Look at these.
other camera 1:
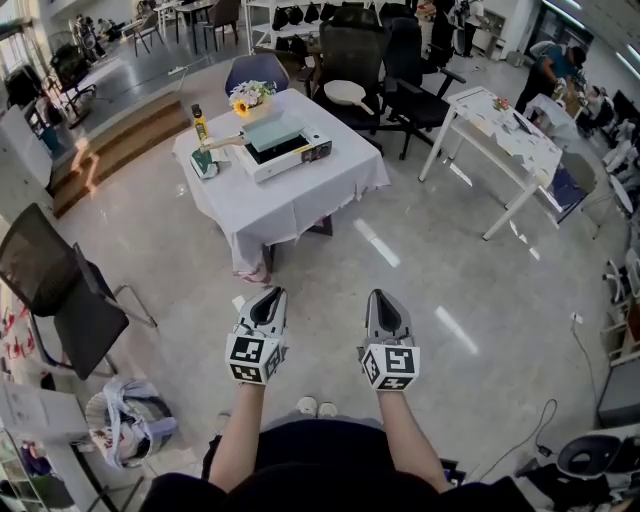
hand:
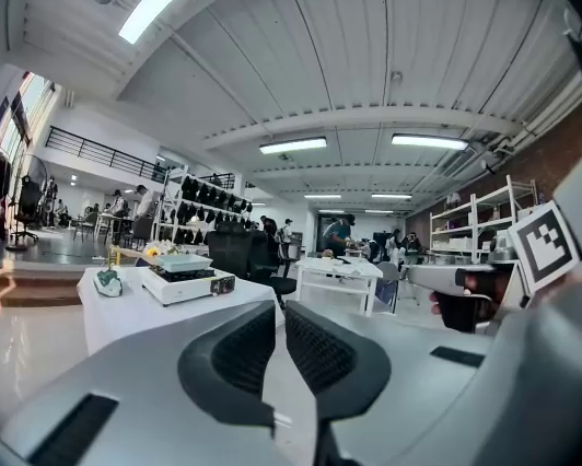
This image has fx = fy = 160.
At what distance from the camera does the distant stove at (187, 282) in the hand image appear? The camera is 0.51 m from the distant stove at (187, 282) in the hand image.
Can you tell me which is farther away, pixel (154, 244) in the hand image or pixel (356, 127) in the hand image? Pixel (356, 127) in the hand image is the more distant one.
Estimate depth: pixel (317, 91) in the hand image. It's 1.68 m away.
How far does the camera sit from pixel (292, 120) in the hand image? Its depth is about 2.21 m.
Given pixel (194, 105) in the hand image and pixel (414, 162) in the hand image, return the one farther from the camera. That's pixel (414, 162) in the hand image.
